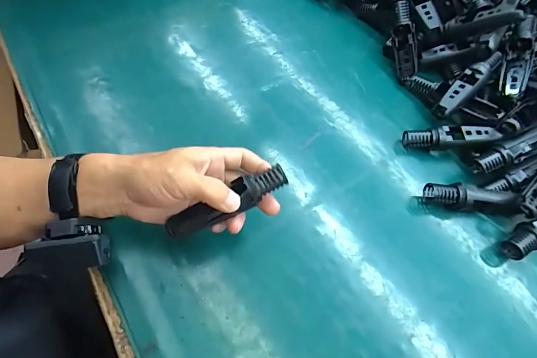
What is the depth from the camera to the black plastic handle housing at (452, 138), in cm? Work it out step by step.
Opposite edges: (401, 141), (500, 133)
Physical span across the view ≈ 13.1 cm
Apparent span = √((500 − 401)² + (141 − 133)²) = 99 px
Focal length ≈ 340 px
Depth = focal length × physical span / apparent span = 340 × 13.1 / 99 = 45.0 cm
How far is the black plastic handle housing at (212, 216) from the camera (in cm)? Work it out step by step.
Opposite edges: (172, 236), (283, 170)
Physical span across the view ≈ 12.3 cm
Apparent span = √((283 − 172)² + (236 − 170)²) = 129 px
Depth = focal length × physical span / apparent span = 340 × 12.3 / 129 = 32.4 cm
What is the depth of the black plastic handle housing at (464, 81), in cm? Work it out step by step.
Opposite edges: (500, 52), (436, 116)
Physical span across the view ≈ 12.2 cm
Apparent span = √((500 − 436)² + (116 − 52)²) = 91 px
Depth = focal length × physical span / apparent span = 340 × 12.2 / 91 = 45.6 cm
